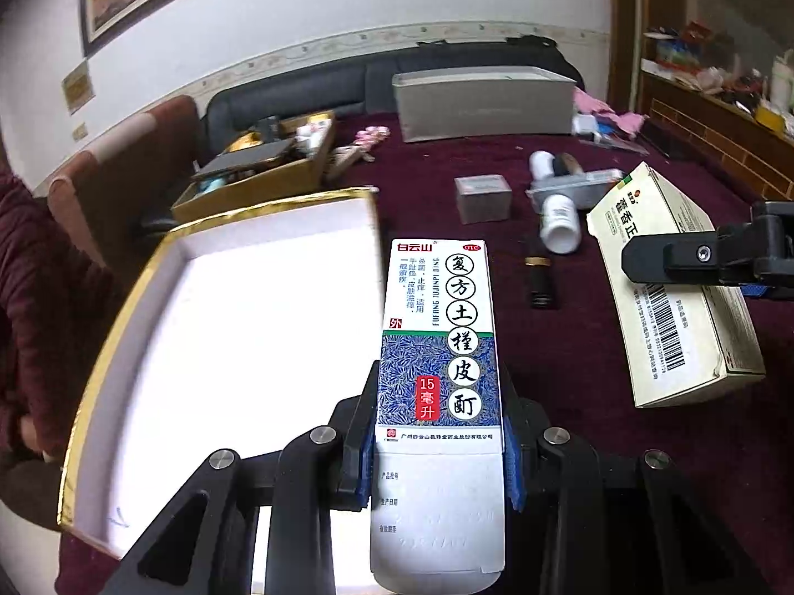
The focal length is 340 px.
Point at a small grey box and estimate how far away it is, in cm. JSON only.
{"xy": [483, 198], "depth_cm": 30.9}
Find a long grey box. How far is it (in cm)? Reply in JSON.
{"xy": [486, 104], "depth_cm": 47.2}
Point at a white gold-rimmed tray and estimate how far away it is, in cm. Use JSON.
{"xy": [220, 329], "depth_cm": 23.2}
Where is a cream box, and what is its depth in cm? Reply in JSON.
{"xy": [672, 290], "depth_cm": 11.0}
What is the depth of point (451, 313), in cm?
10.8
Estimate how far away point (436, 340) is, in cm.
10.3
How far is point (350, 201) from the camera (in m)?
0.30
